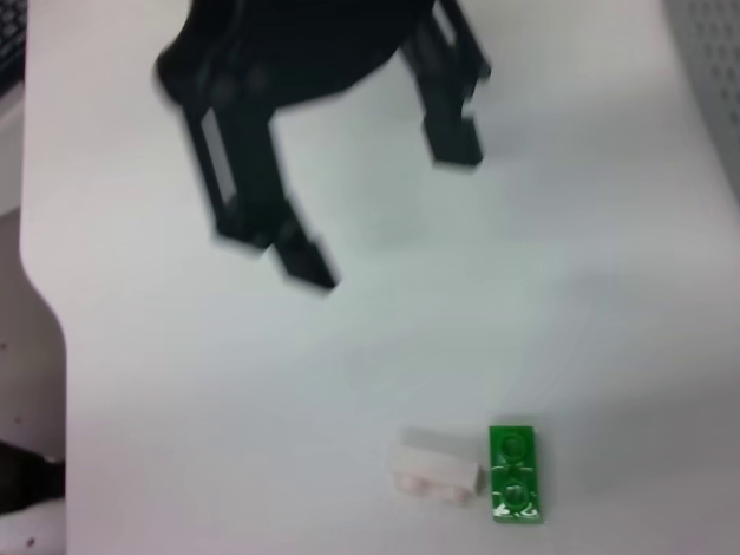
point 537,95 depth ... 310 millimeters.
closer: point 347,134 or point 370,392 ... Point 370,392.
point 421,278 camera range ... 287 millimeters.
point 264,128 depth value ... 180 millimeters.
